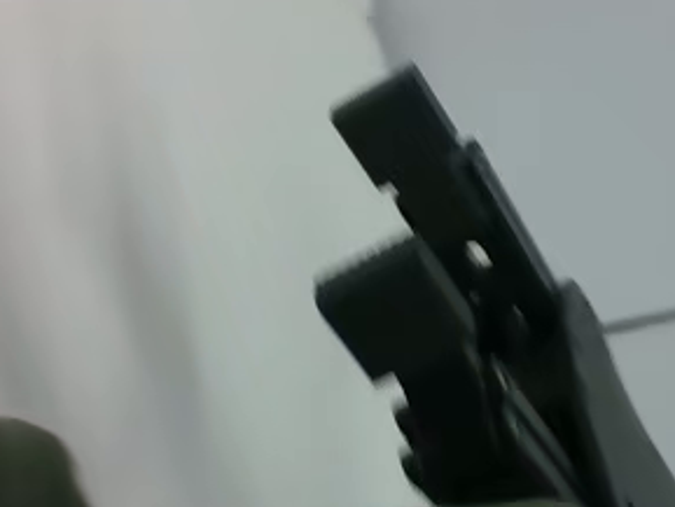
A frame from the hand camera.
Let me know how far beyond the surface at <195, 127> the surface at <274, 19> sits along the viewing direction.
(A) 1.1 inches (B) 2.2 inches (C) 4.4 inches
(C)
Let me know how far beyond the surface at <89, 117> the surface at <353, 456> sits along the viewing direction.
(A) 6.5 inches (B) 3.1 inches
(A)
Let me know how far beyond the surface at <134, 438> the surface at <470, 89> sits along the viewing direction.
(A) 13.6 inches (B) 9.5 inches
(A)
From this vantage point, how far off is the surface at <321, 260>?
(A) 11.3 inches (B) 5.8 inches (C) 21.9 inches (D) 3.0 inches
(C)
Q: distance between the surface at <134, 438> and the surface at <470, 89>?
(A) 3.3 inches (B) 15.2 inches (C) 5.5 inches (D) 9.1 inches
(B)
